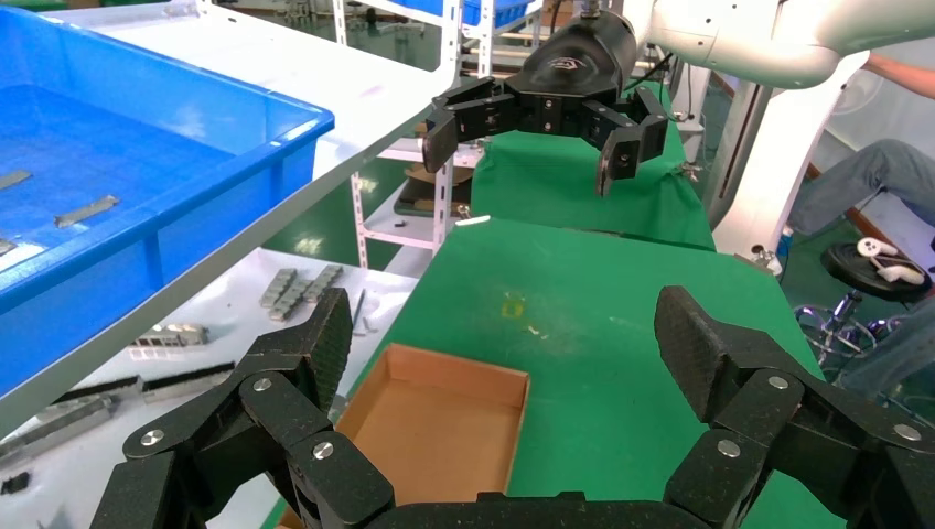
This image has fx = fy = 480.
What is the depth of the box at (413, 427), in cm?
53.5
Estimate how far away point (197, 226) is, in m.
0.308
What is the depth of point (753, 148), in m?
1.704
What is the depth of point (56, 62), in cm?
46.4
